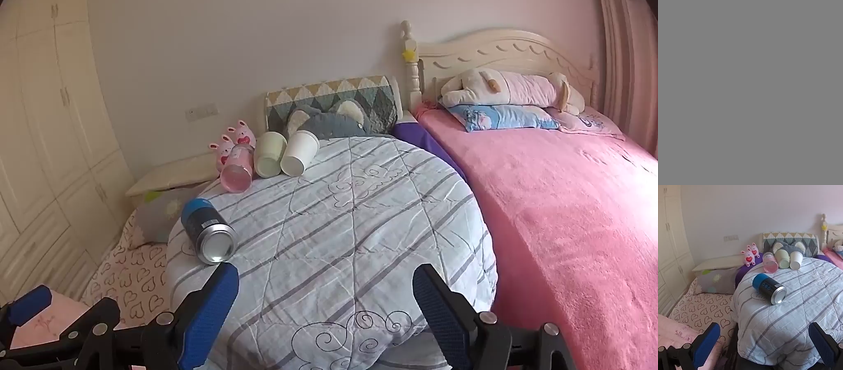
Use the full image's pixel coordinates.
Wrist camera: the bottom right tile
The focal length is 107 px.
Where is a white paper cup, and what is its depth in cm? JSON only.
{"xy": [796, 260], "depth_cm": 48.8}
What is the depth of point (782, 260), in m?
0.495
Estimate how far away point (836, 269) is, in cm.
49.2
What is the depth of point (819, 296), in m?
0.342
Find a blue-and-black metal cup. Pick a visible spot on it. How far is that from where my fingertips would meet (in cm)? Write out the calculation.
Where the fingertips would meet: at (763, 320), depth ≈ 13.1 cm
Blue-and-black metal cup: at (770, 289), depth ≈ 31.7 cm
Ahead = object depth - fingertip depth = 31.7 - 13.1 = 18.6 cm
Right of the fingertips ≈ 1.9 cm
Down from the fingertips ≈ -4.3 cm
Straight-line distance = sqrt(ahead^2 + right^2 + down^2) = sqrt(18.6^2 + 1.9^2 + (-4.3)^2) = 19.2 cm
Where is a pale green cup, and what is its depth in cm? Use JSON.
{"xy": [782, 258], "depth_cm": 49.7}
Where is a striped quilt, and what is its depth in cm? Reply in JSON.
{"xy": [809, 303], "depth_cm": 32.3}
